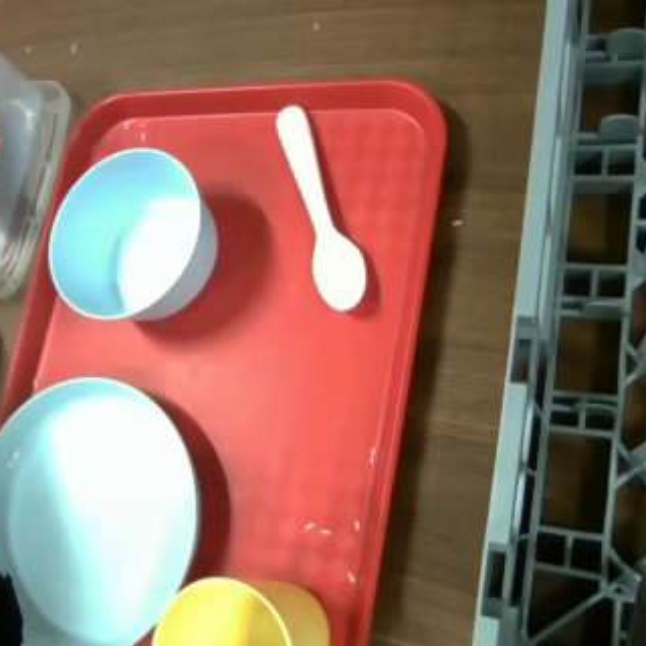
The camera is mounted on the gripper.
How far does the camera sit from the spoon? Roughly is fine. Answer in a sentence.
The depth is 0.41 m.

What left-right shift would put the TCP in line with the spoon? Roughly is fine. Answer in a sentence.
My estimate is 0.01 m to the right.

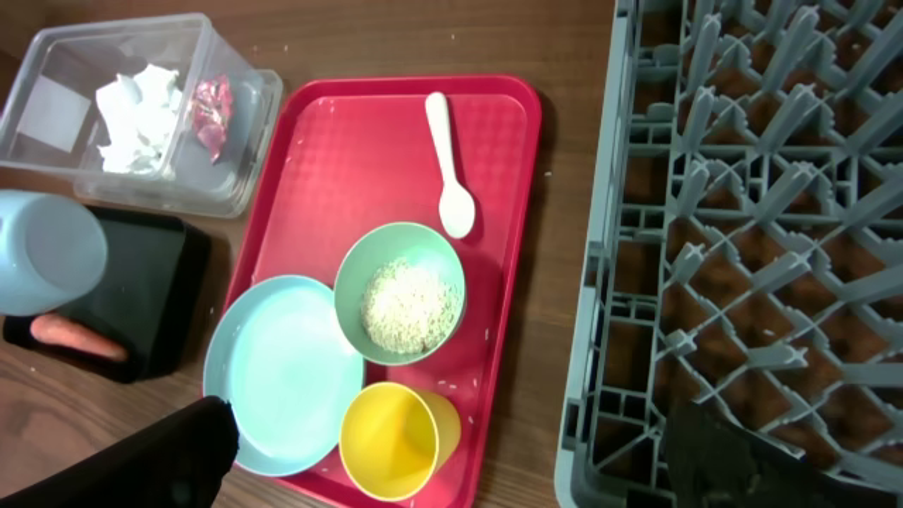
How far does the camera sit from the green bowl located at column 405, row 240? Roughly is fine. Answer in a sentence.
The depth is 0.41 m.

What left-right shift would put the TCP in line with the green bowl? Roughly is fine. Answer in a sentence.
My estimate is 0.04 m to the left.

